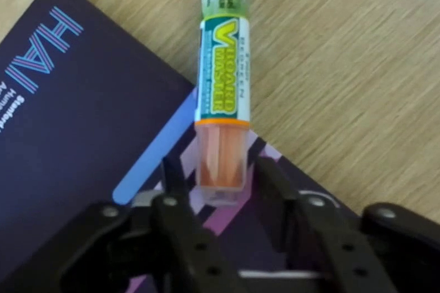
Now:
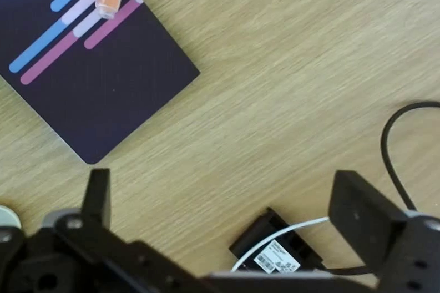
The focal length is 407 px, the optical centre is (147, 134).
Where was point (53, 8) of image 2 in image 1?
[118, 198]
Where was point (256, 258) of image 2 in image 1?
out of view
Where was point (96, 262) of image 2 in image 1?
on the gripper
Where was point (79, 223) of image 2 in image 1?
on the gripper
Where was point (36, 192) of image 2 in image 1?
out of view
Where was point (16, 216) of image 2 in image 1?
out of view
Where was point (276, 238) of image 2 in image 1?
out of view
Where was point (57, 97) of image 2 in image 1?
out of view
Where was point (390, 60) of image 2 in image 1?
out of view
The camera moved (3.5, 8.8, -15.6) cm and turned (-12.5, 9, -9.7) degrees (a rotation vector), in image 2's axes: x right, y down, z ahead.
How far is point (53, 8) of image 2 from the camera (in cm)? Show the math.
Same point in image 1: (118, 198)
Lens distortion: small
With the camera's turn undone = (118, 198) rotated by (12.5, -9, 9.7) degrees = (50, 98)
Disparity in y = 98 - 8 = 90 px
Pixels from centre = 98 - 134 = -36 px
Depth = (focal length * move down - pixels from centre * move ahead) / disparity = (407 * 8.8 - (-36) * (-15.6)) / 90 = (3581.6 - 561.6) / 90 = 3020 / 90 = 33.6 cm
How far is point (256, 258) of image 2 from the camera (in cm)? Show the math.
Same point in image 1: out of view, so can't triangulate
Depth by eye: about 40.5 cm
